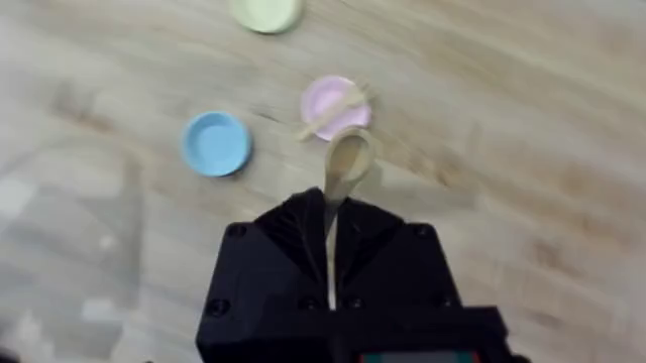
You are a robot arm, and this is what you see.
<question>For this image, is pixel (x=85, y=175) less than 18 cm away from the camera? Answer yes or no.</question>
<answer>No</answer>
<question>Depth of pixel (x=191, y=89) from the viewer?</question>
<answer>The distance between the lens and pixel (x=191, y=89) is 45.3 cm.</answer>
<question>Range to pixel (x=457, y=223)?</question>
<answer>The camera sees pixel (x=457, y=223) at a depth of 44.9 cm.</answer>
<question>Let me check the distance from pixel (x=457, y=223) to pixel (x=191, y=89).</question>
<answer>The Euclidean distance from pixel (x=457, y=223) to pixel (x=191, y=89) measures 36.5 cm.</answer>
<question>From this vantage point, how far off is pixel (x=470, y=37)?</question>
<answer>Pixel (x=470, y=37) appears at a camera distance of 46.6 cm.</answer>
<question>What is the distance between the camera and pixel (x=55, y=137)?</question>
<answer>Pixel (x=55, y=137) has a depth from the camera of 44.7 cm.</answer>
